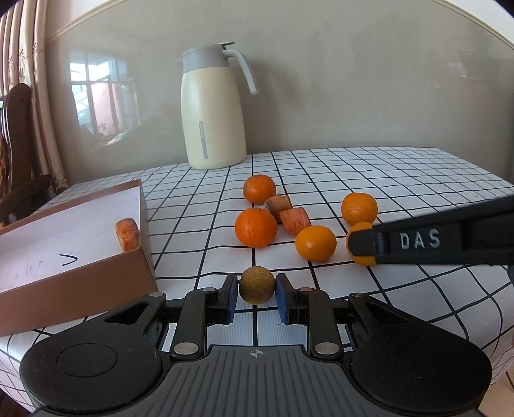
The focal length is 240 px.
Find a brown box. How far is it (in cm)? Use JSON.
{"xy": [61, 287], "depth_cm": 13.2}
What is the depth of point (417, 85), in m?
0.501
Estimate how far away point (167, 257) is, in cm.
22.5
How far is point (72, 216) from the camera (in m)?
0.287
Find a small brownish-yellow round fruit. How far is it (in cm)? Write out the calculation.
Location: (257, 281)
Endpoints: (257, 266), (257, 304)
Size in the image = 304 − 266 = 38 px
Real size ≈ 2.4 cm
Distance = focal length × real size ÷ size in the image = 240 × 2.4 ÷ 38 = 15.2 cm
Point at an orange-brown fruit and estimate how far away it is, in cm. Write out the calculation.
Location: (256, 225)
Endpoints: (234, 227), (277, 227)
Size in the image = 277 − 234 = 43 px
Real size ≈ 3.9 cm
Distance = focal length × real size ÷ size in the image = 240 × 3.9 ÷ 43 = 21.8 cm
